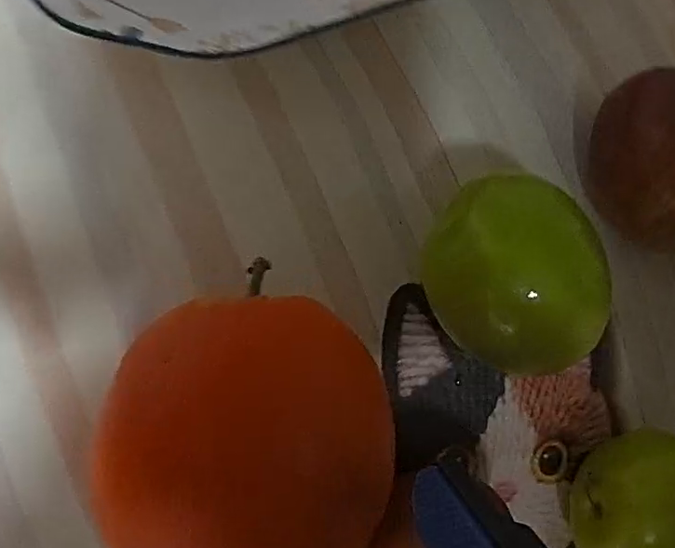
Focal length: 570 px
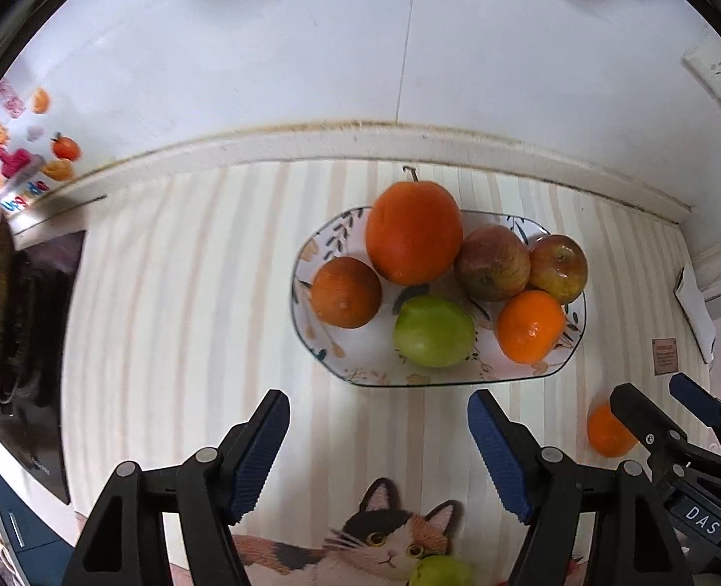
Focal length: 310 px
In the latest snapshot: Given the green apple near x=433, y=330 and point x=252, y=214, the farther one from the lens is point x=252, y=214.
